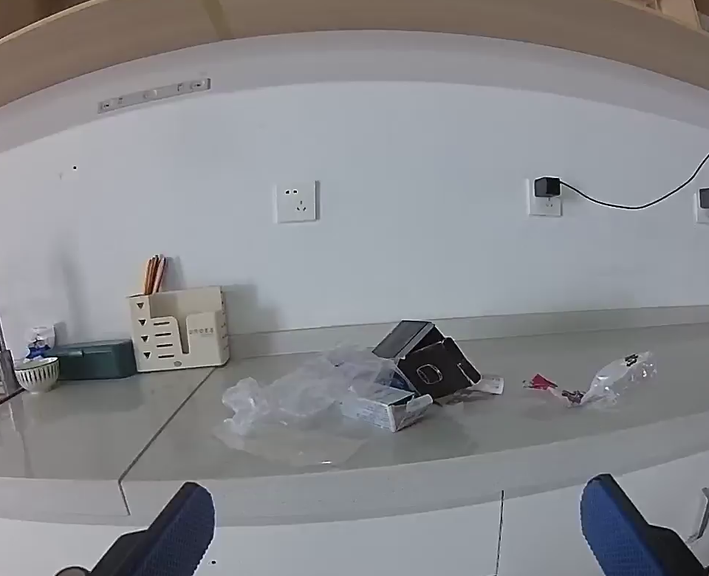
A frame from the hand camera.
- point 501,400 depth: 60 cm.
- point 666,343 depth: 83 cm.
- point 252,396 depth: 56 cm.
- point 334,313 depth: 102 cm.
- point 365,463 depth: 45 cm.
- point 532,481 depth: 45 cm.
